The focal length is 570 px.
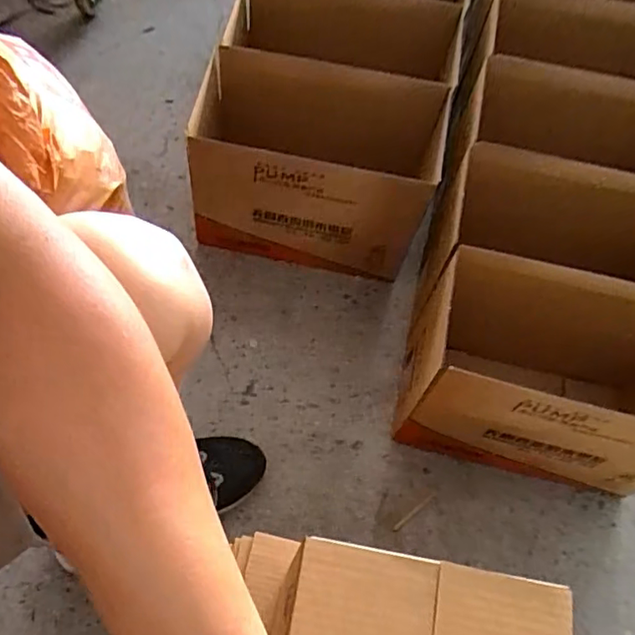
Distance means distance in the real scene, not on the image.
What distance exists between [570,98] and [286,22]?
46.1 centimetres

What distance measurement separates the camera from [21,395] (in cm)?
21.9

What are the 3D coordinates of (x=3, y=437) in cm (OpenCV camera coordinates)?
(-13.1, 5.0, 21.7)

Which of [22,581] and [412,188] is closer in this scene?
[22,581]

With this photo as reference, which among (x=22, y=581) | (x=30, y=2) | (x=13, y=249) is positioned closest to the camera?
(x=13, y=249)

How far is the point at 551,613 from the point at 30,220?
14.64 inches

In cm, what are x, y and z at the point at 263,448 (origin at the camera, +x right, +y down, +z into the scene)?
(-8.1, 19.2, 78.7)

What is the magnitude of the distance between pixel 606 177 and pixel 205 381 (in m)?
0.60

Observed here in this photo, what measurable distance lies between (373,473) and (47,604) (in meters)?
0.47

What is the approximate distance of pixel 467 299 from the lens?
81.5cm

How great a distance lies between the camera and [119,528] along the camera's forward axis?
220 mm

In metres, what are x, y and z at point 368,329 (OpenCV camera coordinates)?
(0.075, 0.028, 0.933)

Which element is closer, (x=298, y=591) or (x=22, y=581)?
(x=298, y=591)

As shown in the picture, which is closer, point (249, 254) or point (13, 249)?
point (13, 249)

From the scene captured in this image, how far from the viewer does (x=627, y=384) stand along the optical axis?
0.88 m

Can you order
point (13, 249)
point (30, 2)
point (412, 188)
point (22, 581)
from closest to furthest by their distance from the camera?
1. point (13, 249)
2. point (22, 581)
3. point (412, 188)
4. point (30, 2)

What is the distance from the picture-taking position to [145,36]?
1.21 meters

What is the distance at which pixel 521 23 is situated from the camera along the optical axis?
3.513 ft

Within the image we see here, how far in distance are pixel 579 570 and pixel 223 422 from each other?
0.52m

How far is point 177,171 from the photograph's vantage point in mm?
1052

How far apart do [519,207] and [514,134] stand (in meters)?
0.17

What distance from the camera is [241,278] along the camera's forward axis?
36.63 inches

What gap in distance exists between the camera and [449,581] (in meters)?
0.35
